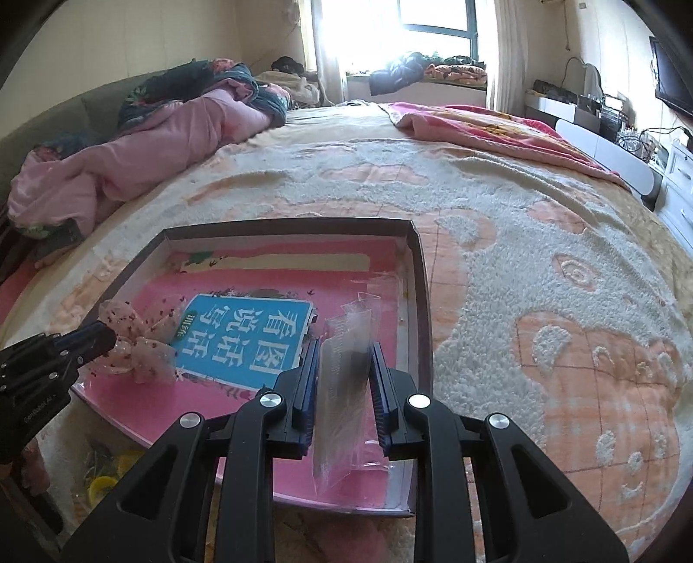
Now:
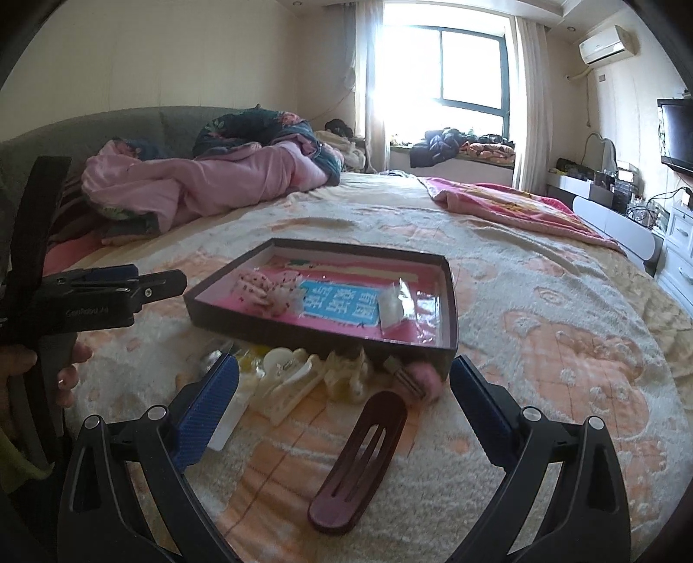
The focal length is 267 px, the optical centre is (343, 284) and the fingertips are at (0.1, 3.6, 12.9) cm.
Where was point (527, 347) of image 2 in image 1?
[554, 397]
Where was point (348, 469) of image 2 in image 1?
out of view
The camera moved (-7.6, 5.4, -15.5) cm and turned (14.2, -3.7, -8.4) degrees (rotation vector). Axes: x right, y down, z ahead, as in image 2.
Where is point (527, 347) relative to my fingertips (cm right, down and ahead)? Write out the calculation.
Same point in image 1: (554, 397)
Lens distortion: too large to triangulate
Estimated depth ≈ 24.8 cm
Right of the camera ≈ 21.3 cm
Down from the camera ≈ 7.2 cm
Offset = (right, down, depth) − fingertips = (21.3, 7.2, 24.8) − (0.1, 3.6, 12.9) = (21.2, 3.6, 11.9) cm
Between the fingers? no
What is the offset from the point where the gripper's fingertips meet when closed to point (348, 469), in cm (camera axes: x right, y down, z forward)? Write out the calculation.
Same point in image 1: out of view, so can't triangulate
Estimated depth ≈ 13.9 cm
Right of the camera ≈ 0.3 cm
Down from the camera ≈ 11.7 cm
Offset = (right, down, depth) − fingertips = (0.3, 11.7, 13.9) − (0.1, 3.6, 12.9) = (0.2, 8.1, 1.0) cm
Between the fingers? no
